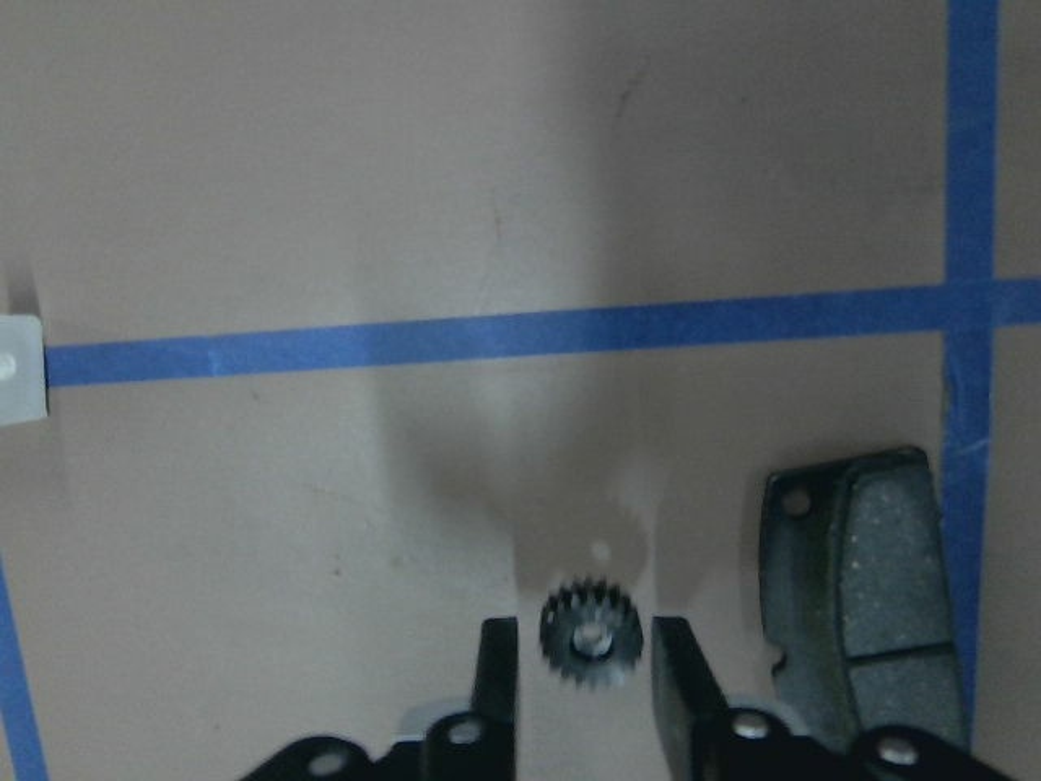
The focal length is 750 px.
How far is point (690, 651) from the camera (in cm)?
14.0
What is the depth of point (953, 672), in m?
0.170
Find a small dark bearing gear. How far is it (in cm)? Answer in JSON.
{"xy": [591, 635], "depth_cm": 17.9}
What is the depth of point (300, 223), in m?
0.173
